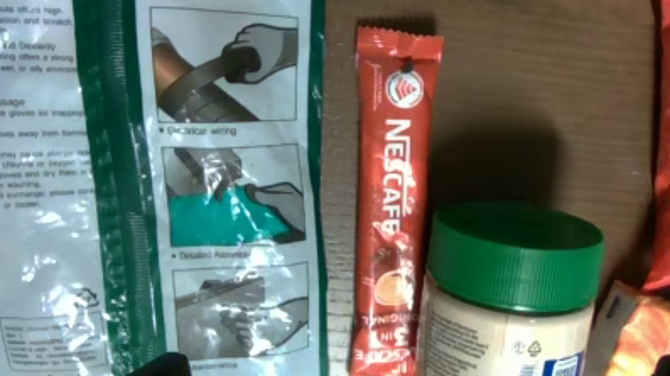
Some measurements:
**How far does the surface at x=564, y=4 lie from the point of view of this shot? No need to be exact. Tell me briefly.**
0.22 m from the camera.

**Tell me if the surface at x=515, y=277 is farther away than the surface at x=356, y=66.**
No

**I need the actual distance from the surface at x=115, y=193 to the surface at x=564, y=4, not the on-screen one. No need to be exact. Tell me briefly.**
Roughly 0.19 m.

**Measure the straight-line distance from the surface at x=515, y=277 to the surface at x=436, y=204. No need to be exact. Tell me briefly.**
approx 0.06 m

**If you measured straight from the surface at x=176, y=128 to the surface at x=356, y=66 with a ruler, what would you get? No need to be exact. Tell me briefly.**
It's about 0.07 m.

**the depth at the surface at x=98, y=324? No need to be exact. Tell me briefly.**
It's 0.22 m away.

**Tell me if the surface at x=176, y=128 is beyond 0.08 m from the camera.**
Yes

